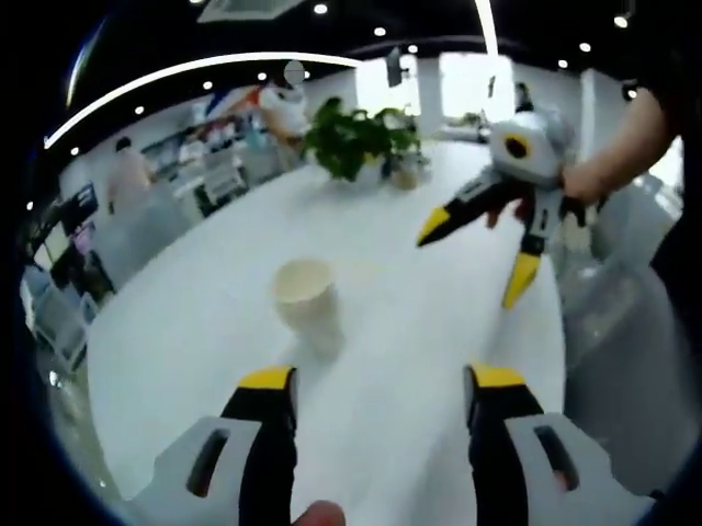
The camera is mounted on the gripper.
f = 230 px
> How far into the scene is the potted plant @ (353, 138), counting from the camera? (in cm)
57.3 cm or so.
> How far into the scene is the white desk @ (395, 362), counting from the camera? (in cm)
27.4 cm or so.
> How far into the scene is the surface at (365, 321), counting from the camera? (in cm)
32.9 cm or so.
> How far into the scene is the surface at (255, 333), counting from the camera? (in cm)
32.2 cm or so.
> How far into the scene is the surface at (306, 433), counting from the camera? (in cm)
20.5 cm or so.
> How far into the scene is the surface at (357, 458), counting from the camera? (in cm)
18.1 cm or so.
